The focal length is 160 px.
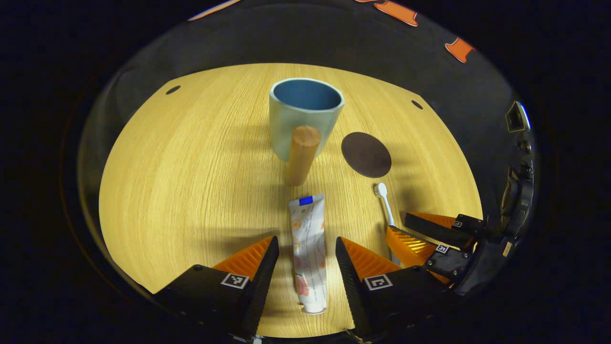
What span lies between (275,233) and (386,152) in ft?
0.79

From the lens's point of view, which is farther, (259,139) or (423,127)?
(423,127)

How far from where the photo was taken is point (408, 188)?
22.7cm

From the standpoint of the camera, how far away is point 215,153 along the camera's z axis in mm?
208

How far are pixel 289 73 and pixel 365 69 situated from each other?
11.15 inches

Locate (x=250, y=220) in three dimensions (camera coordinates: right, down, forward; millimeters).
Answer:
(-67, 62, 170)

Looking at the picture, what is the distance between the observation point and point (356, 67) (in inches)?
15.31

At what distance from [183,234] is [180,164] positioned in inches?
4.91

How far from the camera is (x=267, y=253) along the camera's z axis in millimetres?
108

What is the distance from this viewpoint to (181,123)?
223 mm

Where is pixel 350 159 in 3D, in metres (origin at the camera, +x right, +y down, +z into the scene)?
(0.069, -0.027, 0.230)

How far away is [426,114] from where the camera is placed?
38.6 centimetres

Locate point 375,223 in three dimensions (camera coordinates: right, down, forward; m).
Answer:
(0.098, 0.078, 0.190)

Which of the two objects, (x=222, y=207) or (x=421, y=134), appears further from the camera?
(x=421, y=134)

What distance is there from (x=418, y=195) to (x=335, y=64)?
52.0 centimetres

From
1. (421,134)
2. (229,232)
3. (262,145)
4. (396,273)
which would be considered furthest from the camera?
(421,134)

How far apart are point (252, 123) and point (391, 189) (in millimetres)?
269

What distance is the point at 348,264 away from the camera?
95 mm

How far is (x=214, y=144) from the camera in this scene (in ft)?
0.70

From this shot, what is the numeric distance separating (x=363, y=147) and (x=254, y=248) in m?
0.23

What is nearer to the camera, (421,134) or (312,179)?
(312,179)

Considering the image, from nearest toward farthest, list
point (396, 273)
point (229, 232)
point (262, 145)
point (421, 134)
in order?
point (396, 273)
point (229, 232)
point (262, 145)
point (421, 134)

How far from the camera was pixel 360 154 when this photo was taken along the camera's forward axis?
23.9 cm
